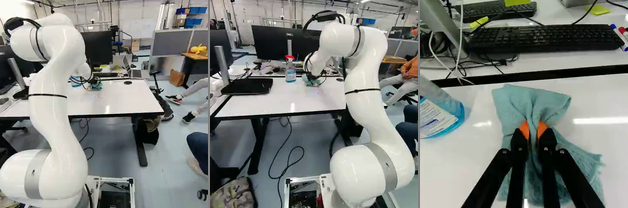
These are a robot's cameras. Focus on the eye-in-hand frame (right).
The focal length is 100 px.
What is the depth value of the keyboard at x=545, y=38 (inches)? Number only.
11.4
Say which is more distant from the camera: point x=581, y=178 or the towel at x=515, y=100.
towel at x=515, y=100
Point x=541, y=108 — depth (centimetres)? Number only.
16.1
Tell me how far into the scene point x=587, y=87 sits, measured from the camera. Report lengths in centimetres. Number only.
23.9
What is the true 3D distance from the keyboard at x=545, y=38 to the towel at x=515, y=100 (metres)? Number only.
0.222
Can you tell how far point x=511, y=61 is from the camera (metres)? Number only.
0.308
